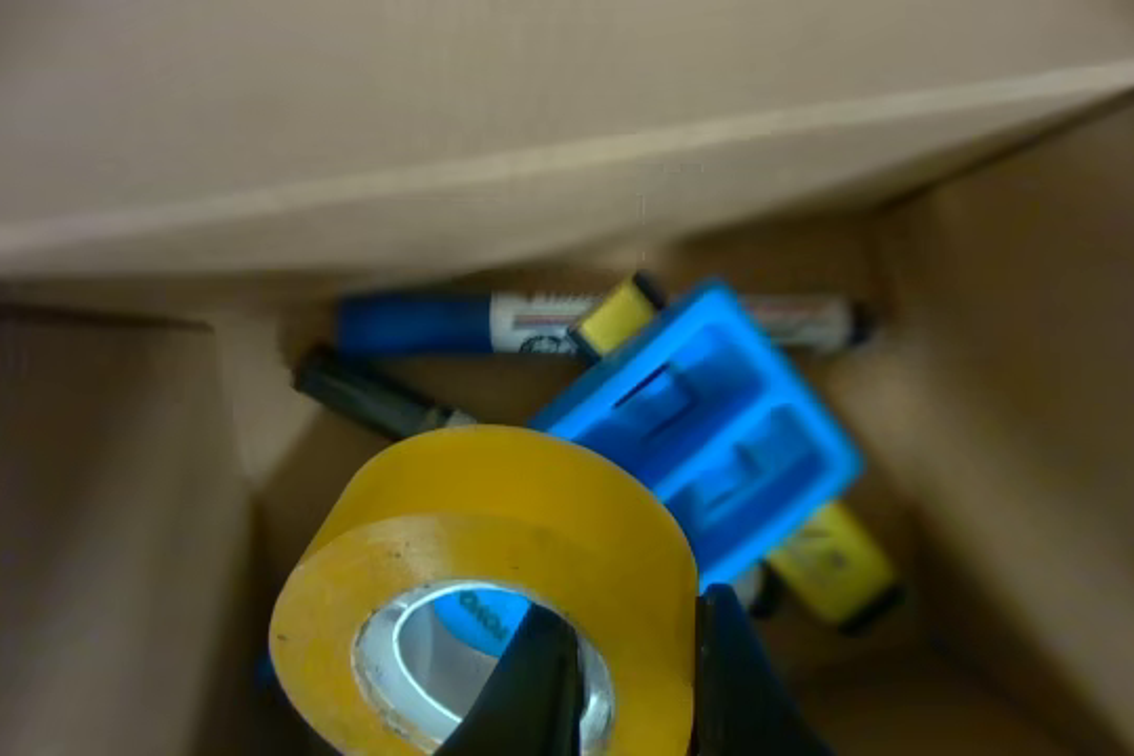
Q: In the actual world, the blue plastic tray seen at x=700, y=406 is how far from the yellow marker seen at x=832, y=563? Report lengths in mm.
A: Roughly 66mm in a straight line.
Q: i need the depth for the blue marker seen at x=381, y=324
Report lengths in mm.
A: It's roughly 169mm from the lens.
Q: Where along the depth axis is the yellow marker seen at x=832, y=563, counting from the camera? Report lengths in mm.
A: Looks like 180mm.
